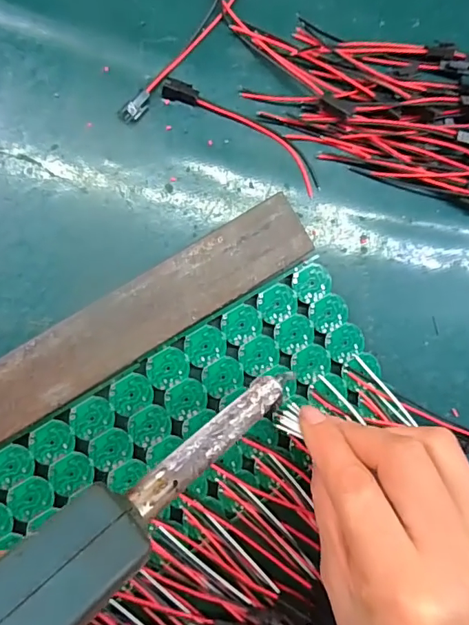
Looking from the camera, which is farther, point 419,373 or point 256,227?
point 419,373

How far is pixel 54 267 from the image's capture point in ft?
0.794

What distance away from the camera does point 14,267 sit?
0.237m

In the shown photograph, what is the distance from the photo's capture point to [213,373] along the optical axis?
0.249 metres

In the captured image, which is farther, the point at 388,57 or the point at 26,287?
the point at 388,57

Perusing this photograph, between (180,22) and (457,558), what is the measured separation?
27.4 centimetres

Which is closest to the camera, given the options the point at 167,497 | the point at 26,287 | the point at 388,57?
the point at 167,497

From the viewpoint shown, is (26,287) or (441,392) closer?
(26,287)

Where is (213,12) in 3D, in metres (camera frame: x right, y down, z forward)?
(-0.011, -0.159, 0.251)

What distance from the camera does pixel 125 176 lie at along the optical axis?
24.7cm

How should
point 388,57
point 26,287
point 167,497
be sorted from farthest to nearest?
point 388,57, point 26,287, point 167,497

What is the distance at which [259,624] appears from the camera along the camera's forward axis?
0.245 m

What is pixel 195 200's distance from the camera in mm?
254

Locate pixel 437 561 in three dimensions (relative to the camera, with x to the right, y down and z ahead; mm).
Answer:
(72, 88, 175)

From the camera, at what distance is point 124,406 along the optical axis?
24.0 cm

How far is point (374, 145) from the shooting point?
26.7 centimetres

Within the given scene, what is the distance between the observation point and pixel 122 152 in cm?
24.6

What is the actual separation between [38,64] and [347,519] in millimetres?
255

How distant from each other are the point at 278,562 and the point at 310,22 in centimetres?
28.8

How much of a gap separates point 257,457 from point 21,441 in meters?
0.117

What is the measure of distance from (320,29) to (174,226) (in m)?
0.138

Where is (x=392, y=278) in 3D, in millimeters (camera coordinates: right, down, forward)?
(89, -19, 275)

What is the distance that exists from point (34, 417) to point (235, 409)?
10.2cm
